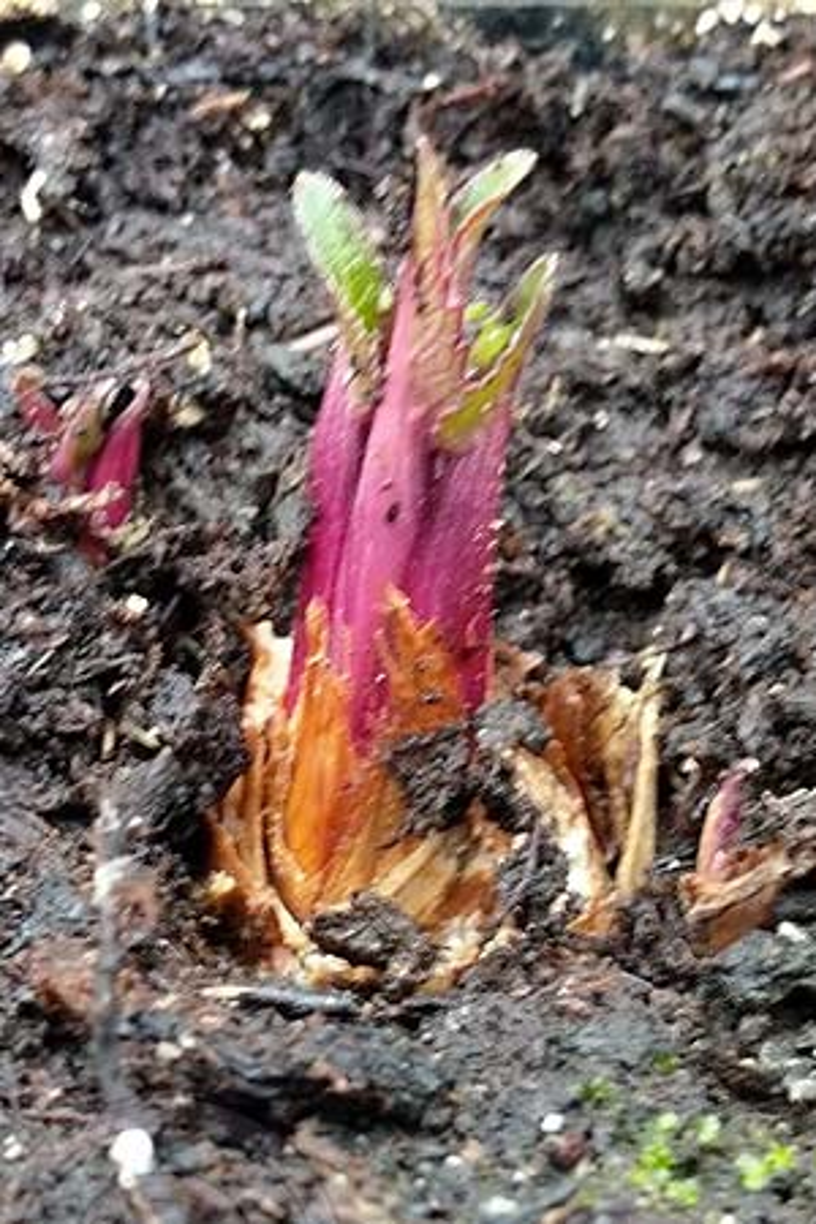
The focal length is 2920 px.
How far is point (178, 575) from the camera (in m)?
0.360
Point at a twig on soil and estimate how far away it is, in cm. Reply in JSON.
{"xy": [110, 956], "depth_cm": 28.4}
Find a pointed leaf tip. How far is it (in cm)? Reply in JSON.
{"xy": [501, 354], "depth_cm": 31.4}
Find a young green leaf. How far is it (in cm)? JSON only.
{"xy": [346, 270], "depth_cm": 31.8}
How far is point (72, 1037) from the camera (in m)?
0.295
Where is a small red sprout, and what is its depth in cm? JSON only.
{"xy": [91, 447], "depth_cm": 36.0}
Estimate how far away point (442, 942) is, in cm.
32.6
